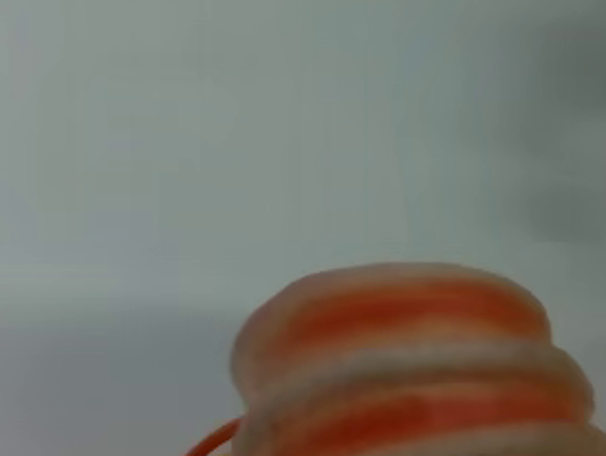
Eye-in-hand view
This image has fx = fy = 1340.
Quick one: depth of point column 148, row 139, in inches?
16.7

What's the distance from my viewpoint to point column 384, row 216, in inches?
15.5

depth of point column 397, row 241
Use inches.
15.3

How far does point column 91, row 71 lie from the point of view of this shot, in inches?
17.6

